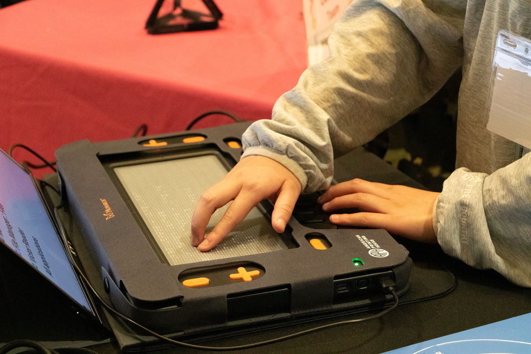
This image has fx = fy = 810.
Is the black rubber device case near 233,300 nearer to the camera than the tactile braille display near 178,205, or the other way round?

The black rubber device case

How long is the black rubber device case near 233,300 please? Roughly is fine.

33 cm

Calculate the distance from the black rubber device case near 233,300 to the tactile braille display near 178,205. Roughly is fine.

17 cm

